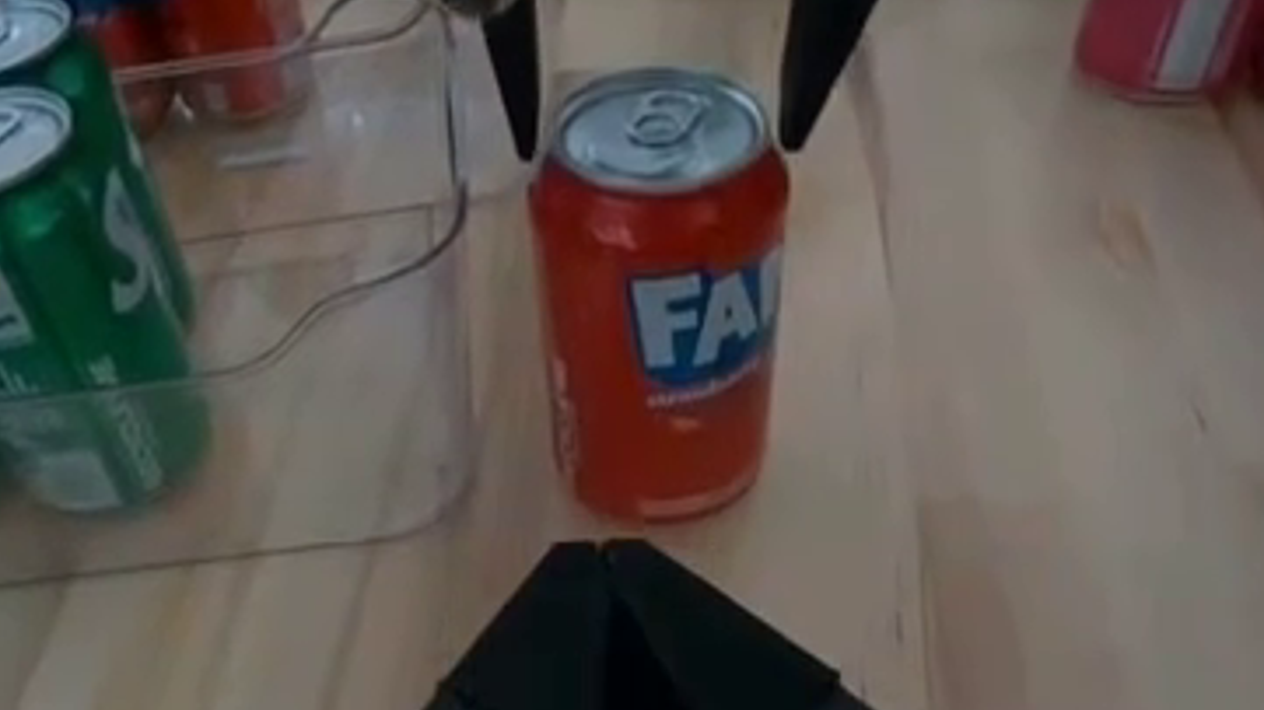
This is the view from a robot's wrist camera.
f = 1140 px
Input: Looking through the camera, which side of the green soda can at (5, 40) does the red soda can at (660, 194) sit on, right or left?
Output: right
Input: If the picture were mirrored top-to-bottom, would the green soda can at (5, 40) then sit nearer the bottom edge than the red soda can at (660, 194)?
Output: yes
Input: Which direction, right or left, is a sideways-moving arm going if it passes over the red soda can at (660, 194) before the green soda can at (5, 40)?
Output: left
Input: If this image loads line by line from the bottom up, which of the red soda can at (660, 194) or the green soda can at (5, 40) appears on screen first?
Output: the red soda can
